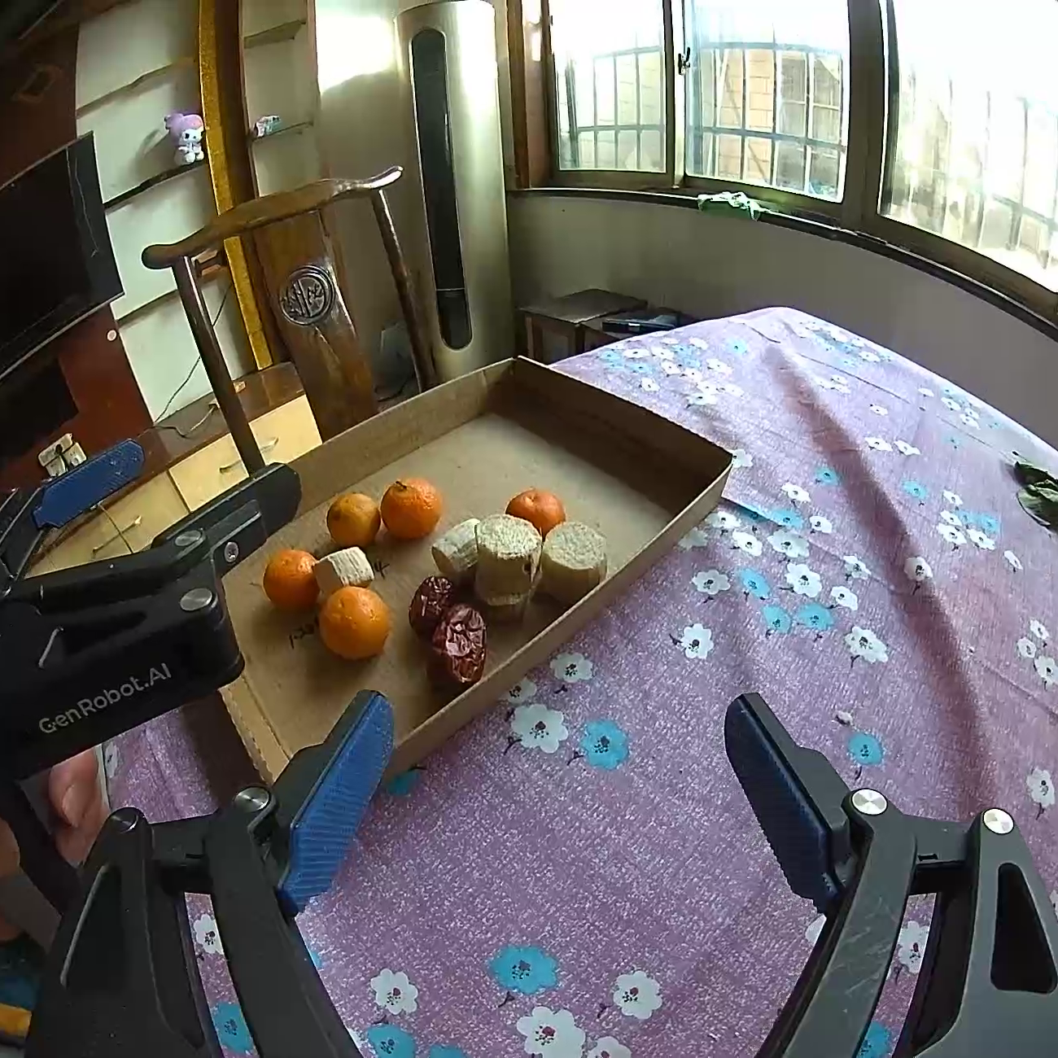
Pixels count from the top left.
Prompt: Thinking about the purple floral cloth at <571, 883>, would the box at <508, 427> need to go farther away from the camera or closer to the camera to end up in the same spot?
Response: closer

Prompt: From the camera's view, to reach the tangerine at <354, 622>, which way must the purple floral cloth at <571, 883> travel horizontally?
Response: left

Prompt: Which way in the image, up or down, should the robot move the box at <508, 427> to put it at the purple floral cloth at <571, 883>?
Response: down

Prompt: When the wrinkled red date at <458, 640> is the comparison point, does the box at <508, 427> sit farther from the camera or closer to it?
Response: farther

Prompt: Destination is the box at <508, 427>. Moving the tangerine there: closer to the camera or farther from the camera?
Response: farther

Prompt: To be placed on the purple floral cloth at <571, 883>, does the wrinkled red date have to go down or up in the frame?
Response: down

Prompt: Is the width of the wrinkled red date small enough for fingers that open to 0.011 m? Return a boolean.
Response: false

